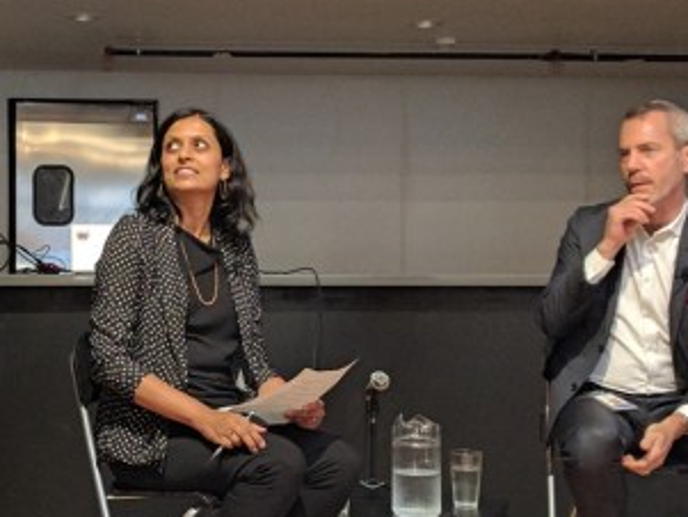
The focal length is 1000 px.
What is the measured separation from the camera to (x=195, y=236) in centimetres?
244

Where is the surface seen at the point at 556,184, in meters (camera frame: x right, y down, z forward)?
(1.39, -0.49, 6.97)

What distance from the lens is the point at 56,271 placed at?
3.64 meters

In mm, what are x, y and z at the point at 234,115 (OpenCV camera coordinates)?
(-713, -924, 6438)

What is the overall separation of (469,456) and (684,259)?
76 centimetres

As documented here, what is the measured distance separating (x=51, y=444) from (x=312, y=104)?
372 centimetres

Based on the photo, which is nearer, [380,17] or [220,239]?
[220,239]

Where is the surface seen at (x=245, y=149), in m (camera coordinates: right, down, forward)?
(-0.64, -0.71, 6.48)

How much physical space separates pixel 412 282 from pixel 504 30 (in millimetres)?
2506

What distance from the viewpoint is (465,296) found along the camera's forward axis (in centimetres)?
370

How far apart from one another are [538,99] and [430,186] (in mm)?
933

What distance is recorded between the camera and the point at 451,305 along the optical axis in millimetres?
3688

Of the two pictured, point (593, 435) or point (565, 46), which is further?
point (565, 46)

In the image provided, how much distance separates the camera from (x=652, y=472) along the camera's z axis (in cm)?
253

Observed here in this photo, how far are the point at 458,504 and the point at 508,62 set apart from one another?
421cm

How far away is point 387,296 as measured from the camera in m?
3.64

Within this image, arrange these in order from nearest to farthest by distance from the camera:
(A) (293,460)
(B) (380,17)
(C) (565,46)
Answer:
(A) (293,460) < (B) (380,17) < (C) (565,46)

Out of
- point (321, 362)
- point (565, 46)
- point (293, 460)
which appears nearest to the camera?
point (293, 460)

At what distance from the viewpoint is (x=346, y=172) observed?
6632 mm

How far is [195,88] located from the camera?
6.35 m

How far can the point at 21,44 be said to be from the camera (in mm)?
5449

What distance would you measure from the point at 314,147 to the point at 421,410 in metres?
3.23
